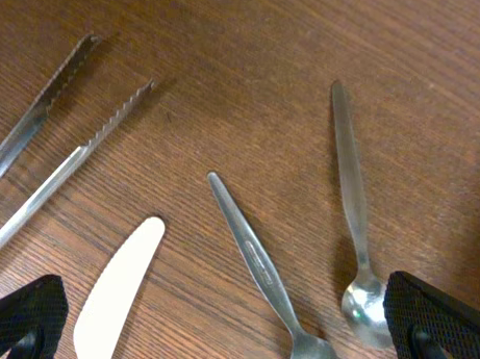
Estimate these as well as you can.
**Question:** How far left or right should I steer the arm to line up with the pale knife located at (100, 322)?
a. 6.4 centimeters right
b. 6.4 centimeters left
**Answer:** b

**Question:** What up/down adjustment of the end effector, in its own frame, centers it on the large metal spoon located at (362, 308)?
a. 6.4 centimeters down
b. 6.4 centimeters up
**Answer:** a

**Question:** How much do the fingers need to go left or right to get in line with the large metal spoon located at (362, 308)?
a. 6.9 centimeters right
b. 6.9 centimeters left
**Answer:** a

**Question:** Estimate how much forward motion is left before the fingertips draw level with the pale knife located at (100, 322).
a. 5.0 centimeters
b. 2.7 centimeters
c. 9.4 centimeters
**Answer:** a

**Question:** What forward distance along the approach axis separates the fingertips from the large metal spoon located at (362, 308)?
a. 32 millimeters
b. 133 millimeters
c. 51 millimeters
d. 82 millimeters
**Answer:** c

